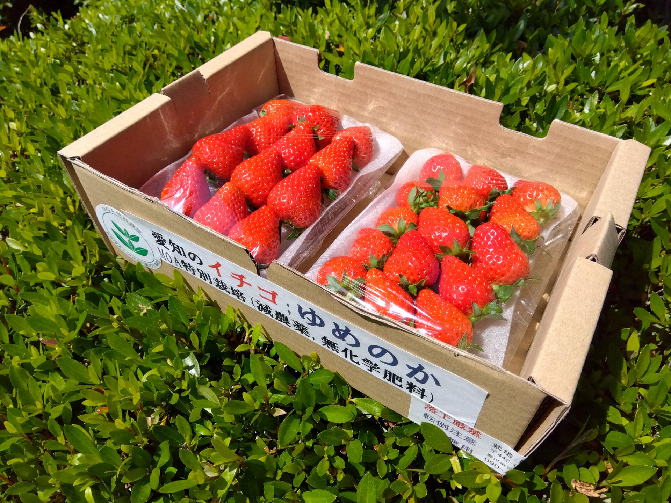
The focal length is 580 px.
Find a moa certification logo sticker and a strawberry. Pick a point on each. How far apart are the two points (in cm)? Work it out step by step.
Moa certification logo sticker: pixel (127, 236), depth ≈ 35.6 cm
Strawberry: pixel (298, 198), depth ≈ 36.4 cm
Offset in the image plane ≈ 10.8 cm
Depth offset = 36.4 - 35.6 = 0.8 cm
Distance = √(offset in the image plane² + depth offset²) = √(10.8² + 0.8²) = 10.8 cm
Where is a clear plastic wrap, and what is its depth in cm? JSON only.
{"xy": [452, 253], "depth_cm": 32.8}
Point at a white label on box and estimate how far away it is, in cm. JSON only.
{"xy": [317, 323], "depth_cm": 29.4}
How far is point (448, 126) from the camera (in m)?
0.41
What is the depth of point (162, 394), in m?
0.30
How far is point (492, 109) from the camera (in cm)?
37.4
